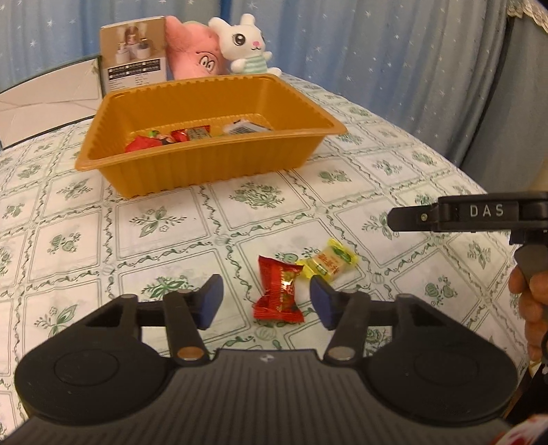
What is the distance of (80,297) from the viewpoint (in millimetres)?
154

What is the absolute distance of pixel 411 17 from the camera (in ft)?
2.12

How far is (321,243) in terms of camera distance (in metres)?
0.22

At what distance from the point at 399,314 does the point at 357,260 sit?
0.13 metres

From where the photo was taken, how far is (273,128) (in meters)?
0.37

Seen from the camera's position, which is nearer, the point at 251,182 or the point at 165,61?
the point at 251,182

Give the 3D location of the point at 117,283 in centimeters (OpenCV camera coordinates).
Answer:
(-12.2, 4.8, 17.1)

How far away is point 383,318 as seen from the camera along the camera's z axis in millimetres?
85

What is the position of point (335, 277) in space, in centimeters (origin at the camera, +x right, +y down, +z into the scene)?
(4.8, 4.3, 19.4)

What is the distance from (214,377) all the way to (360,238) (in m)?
0.20

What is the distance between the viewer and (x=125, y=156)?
0.18 m

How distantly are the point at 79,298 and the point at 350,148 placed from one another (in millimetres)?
381

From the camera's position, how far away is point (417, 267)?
0.21m

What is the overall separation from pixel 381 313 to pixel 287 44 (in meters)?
0.86

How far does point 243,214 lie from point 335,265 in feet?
0.32

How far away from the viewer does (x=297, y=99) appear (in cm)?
31.8

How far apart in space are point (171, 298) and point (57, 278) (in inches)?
6.38

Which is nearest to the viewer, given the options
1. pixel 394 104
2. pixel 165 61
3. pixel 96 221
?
pixel 96 221

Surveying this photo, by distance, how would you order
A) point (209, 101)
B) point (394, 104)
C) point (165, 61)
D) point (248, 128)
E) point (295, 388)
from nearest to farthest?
point (295, 388) < point (248, 128) < point (209, 101) < point (165, 61) < point (394, 104)

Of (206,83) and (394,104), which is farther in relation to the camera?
(394,104)

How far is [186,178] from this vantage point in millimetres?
248

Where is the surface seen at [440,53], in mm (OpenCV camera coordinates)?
(726, -723, 755)

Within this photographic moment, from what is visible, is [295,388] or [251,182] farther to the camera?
[251,182]
